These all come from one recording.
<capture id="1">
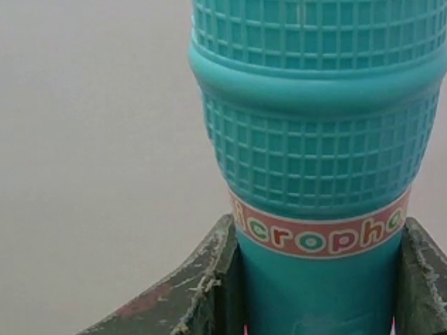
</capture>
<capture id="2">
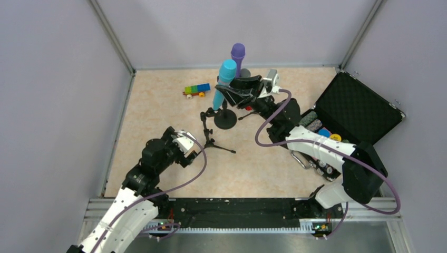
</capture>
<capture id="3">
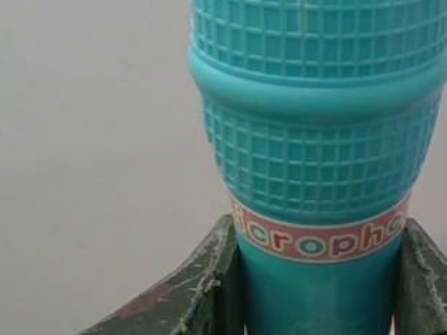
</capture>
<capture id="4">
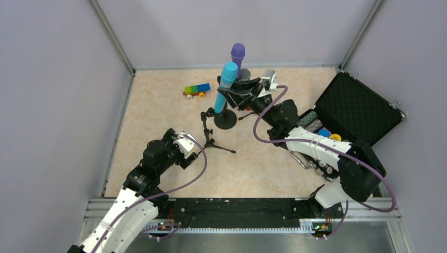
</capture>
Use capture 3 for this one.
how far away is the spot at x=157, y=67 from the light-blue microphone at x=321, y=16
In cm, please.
61
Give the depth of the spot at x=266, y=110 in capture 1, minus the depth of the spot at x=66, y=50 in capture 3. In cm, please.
-56
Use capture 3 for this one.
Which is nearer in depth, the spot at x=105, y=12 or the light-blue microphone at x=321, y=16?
light-blue microphone at x=321, y=16
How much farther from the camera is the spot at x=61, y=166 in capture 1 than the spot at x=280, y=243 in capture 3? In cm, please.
57
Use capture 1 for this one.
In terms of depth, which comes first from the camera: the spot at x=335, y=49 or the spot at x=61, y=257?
spot at x=335, y=49
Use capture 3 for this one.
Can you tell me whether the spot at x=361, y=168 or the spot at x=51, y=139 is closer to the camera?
spot at x=361, y=168
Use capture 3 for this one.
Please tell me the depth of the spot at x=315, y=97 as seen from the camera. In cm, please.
9
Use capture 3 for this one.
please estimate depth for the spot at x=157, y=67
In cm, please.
68
